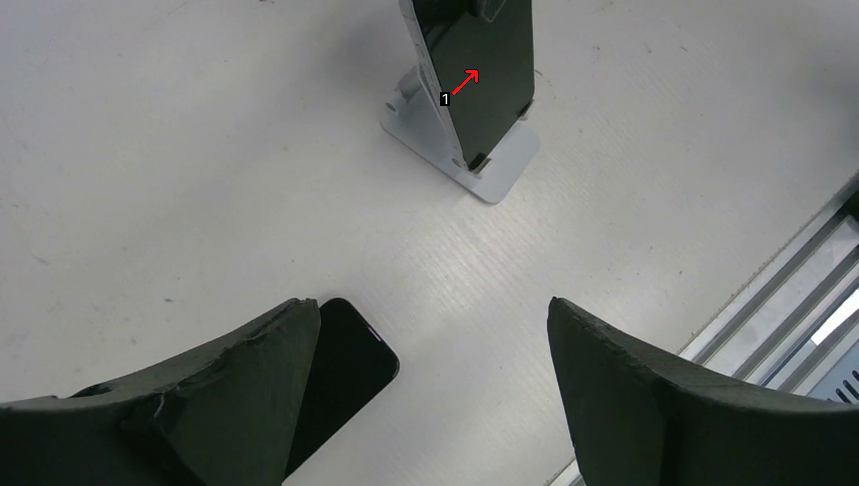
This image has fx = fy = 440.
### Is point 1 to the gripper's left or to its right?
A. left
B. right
B

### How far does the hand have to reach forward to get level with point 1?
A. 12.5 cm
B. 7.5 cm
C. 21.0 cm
A

